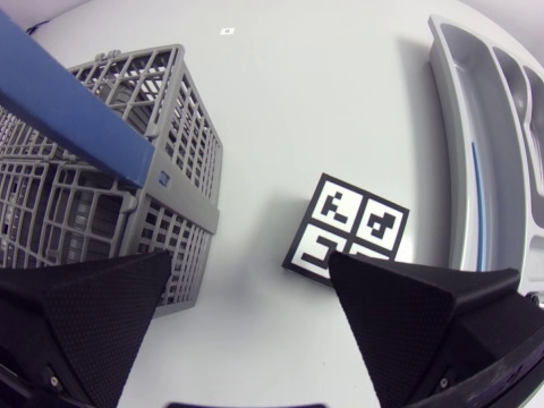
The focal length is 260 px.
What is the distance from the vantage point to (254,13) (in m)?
0.28

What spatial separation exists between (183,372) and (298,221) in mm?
164

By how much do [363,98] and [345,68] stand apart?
44mm

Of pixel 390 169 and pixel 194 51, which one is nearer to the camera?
pixel 390 169

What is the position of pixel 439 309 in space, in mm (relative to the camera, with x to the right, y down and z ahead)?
(38, 24, 45)

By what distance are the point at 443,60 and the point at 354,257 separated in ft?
0.78

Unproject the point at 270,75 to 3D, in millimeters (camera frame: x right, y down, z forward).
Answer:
(0, -135, 249)

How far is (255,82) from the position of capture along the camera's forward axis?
0.25 metres

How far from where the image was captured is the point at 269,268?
7.78 inches

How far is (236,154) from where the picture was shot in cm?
22.6

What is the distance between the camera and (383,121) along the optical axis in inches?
8.85

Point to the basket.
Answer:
(94, 170)

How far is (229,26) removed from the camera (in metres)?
0.28

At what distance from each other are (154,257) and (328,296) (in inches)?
5.76

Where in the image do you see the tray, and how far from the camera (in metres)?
[457,170], 0.182 metres

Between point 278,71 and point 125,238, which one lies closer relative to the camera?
point 125,238

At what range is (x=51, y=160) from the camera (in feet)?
0.29

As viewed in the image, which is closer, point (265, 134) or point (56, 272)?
point (56, 272)

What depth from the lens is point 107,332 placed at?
50 millimetres
